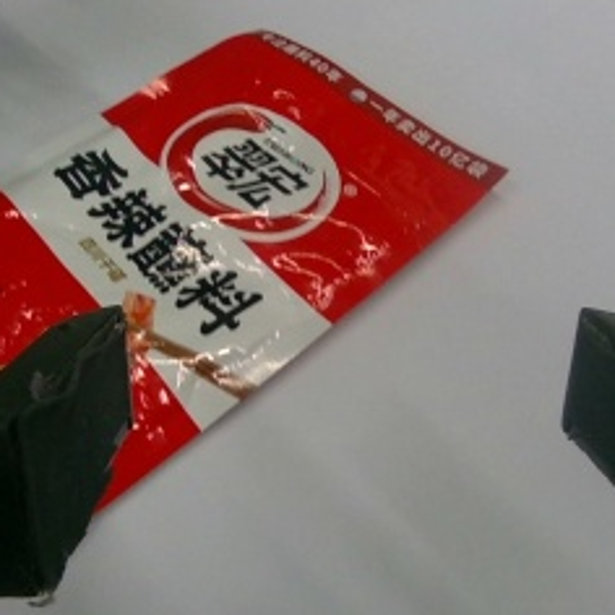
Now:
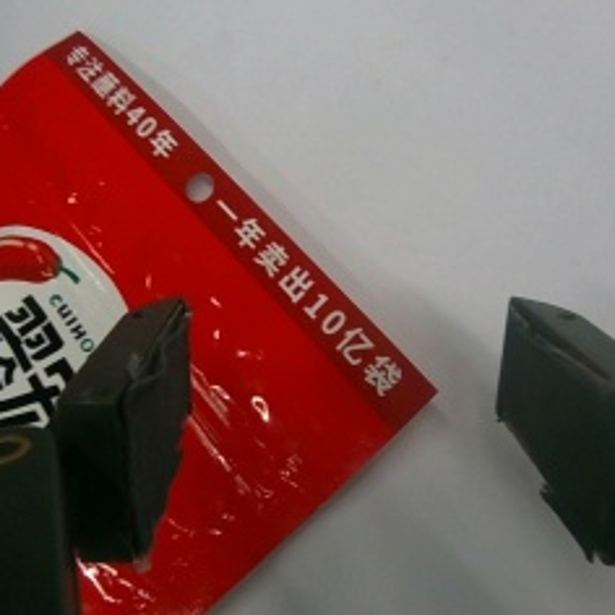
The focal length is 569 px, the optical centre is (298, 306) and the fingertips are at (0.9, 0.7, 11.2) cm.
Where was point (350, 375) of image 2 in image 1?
[458, 171]
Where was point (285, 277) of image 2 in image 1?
[414, 133]
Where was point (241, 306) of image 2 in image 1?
[391, 145]
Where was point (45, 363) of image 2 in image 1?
[267, 167]
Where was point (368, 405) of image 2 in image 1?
[471, 181]
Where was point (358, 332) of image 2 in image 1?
[460, 153]
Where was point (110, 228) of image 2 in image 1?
[303, 110]
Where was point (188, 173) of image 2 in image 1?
[350, 89]
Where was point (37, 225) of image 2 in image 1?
[253, 106]
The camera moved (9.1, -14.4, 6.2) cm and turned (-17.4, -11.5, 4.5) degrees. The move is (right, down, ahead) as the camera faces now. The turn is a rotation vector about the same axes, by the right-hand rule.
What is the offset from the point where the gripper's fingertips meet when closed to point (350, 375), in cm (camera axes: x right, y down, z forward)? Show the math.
Match in image 1: (458, 171)
Lens distortion: small
With the camera's turn undone = (458, 171) rotated by (17.4, 11.5, -4.5) degrees = (604, -77)
Disparity in y = -77 − 375 = -452 px
Pixels from centre = -77 − 306 = -383 px
Depth = (focal length × move down − pixels from centre × move ahead) ÷ disparity = (569 × (-14.4) − (-383) × 6.2) ÷ (-452) = (-8193.6 − (-2374.6)) ÷ (-452) = -5819 ÷ (-452) = 12.9 cm
Right of the camera = (x − centre x) × depth ÷ focal length = (350 − 298) × 12.9 ÷ 569 = 1.2 cm
Down from the camera = (y − centre y) × depth ÷ focal length = (375 − 306) × 12.9 ÷ 569 = 1.6 cm
Offset = (right, down, depth) − fingertips = (1.2, 1.6, 12.9) − (0.9, 0.7, 11.2) = (0.3, 0.9, 1.7) cm
Would closing now pinch that exact spot? maybe
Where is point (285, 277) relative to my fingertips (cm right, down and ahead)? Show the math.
Match in image 1: (414, 133)
Lens distortion: small
With the camera's turn undone = (414, 133) rotated by (17.4, 11.5, -4.5) degrees = (546, -121)
Disparity in y = -121 − 277 = -398 px
Pixels from centre = -121 − 306 = -427 px
Depth = (focal length × move down − pixels from centre × move ahead) ÷ disparity = (569 × (-14.4) − (-427) × 6.2) ÷ (-398) = (-8193.6 − (-2647.4)) ÷ (-398) = -5546.2 ÷ (-398) = 13.9 cm
Right of the camera = (x − centre x) × depth ÷ focal length = (285 − 298) × 13.9 ÷ 569 = -0.3 cm
Down from the camera = (y − centre y) × depth ÷ focal length = (277 − 306) × 13.9 ÷ 569 = -0.7 cm
Offset = (right, down, depth) − fingertips = (-0.3, -0.7, 13.9) − (0.9, 0.7, 11.2) = (-1.2, -1.4, 2.7) cm
Would closing now pinch that exact spot? no
